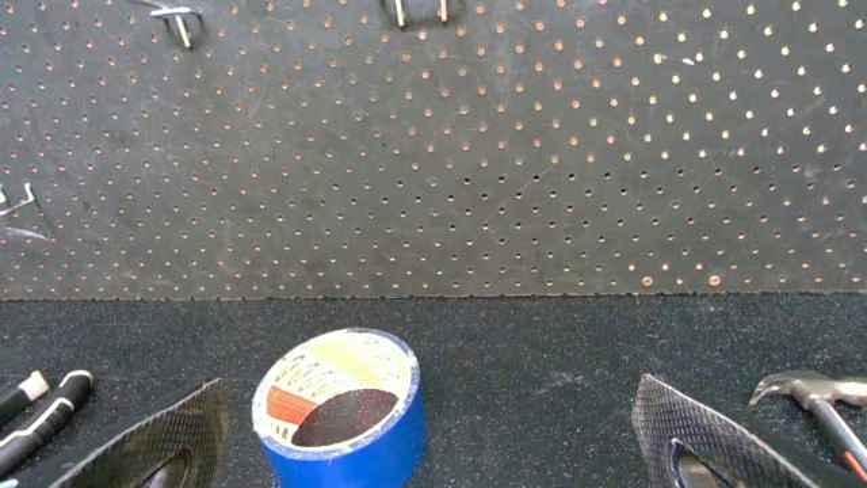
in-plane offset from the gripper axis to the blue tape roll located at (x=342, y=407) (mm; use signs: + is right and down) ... -61, 154
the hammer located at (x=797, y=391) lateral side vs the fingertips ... right
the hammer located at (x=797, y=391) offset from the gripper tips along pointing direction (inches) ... 4.6
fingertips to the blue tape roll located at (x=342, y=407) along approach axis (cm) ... 13.0
